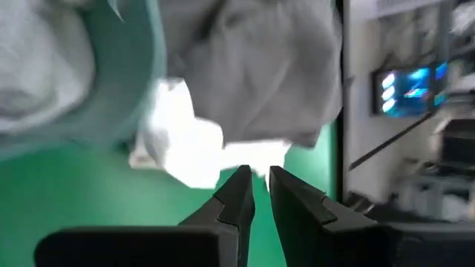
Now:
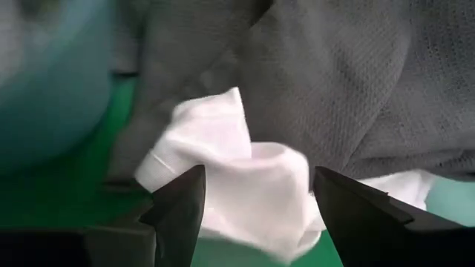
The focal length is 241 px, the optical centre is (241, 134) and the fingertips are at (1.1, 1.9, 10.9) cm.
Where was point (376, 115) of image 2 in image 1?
[260, 109]
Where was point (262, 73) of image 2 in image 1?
[199, 77]
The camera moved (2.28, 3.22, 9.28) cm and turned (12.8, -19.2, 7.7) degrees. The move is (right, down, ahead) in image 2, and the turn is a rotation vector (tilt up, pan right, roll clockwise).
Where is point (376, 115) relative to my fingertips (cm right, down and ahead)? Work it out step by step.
Same point in image 1: (260, 109)
Lens distortion: small
With the camera's turn undone = (260, 109) rotated by (-12.8, 19.2, -7.7) degrees = (347, 155)
Shift in y = 155 − 115 = 40 px
Pixels from centre = 155 − 134 = 21 px
Depth = (focal length × move down − pixels from centre × move ahead) ÷ shift = (241 × 3.22 − 21 × 9.28) ÷ 40 = (776.02 − 194.88) ÷ 40 = 581.14 ÷ 40 = 14.5 cm
Right of the camera = (x − centre x) × depth ÷ focal length = (376 − 241) × 14.5 ÷ 241 = 8.1 cm
Down from the camera = (y − centre y) × depth ÷ focal length = (115 − 134) × 14.5 ÷ 241 = -1.1 cm
Offset = (right, down, depth) − fingertips = (8.1, -1.1, 14.5) − (1.1, 1.9, 10.9) = (7.0, -3.0, 3.6) cm
Is that point where the fingertips would close? no
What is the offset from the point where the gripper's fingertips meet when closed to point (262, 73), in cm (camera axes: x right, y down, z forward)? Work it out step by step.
Same point in image 1: (199, 77)
Lens distortion: small
With the camera's turn undone = (199, 77) rotated by (-12.8, 19.2, -7.7) degrees = (277, 133)
Shift in y = 133 − 73 = 60 px
Pixels from centre = 133 − 134 = -1 px
Depth = (focal length × move down − pixels from centre × move ahead) ÷ shift = (241 × 3.22 − (-1) × 9.28) ÷ 60 = (776.02 − (-9.28)) ÷ 60 = 785.3 ÷ 60 = 13.1 cm
Right of the camera = (x − centre x) × depth ÷ focal length = (262 − 241) × 13.1 ÷ 241 = 1.1 cm
Down from the camera = (y − centre y) × depth ÷ focal length = (73 − 134) × 13.1 ÷ 241 = -3.3 cm
Offset = (right, down, depth) − fingertips = (1.1, -3.3, 13.1) − (1.1, 1.9, 10.9) = (0.0, -5.2, 2.2) cm
Is that point where the fingertips would close? no
